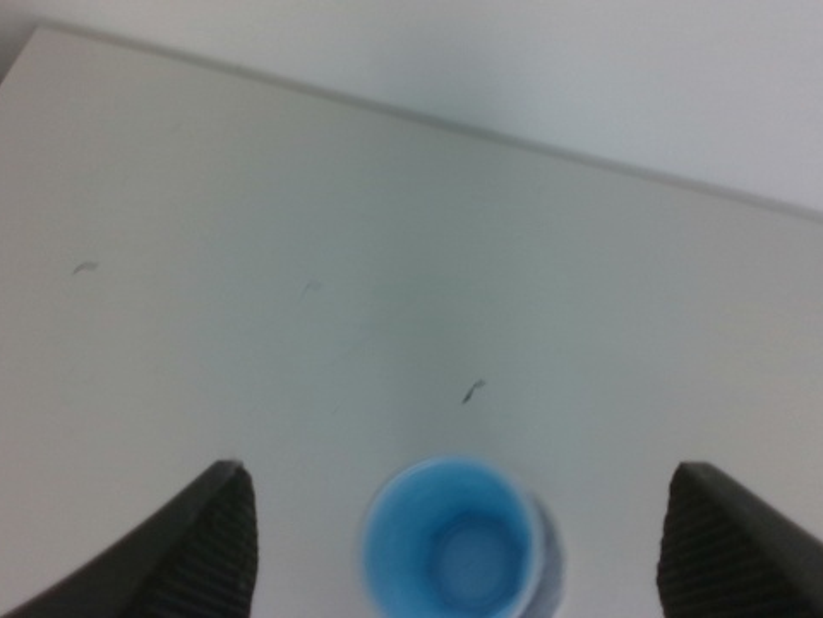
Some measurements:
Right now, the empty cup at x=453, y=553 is 25 cm from the gripper tips.
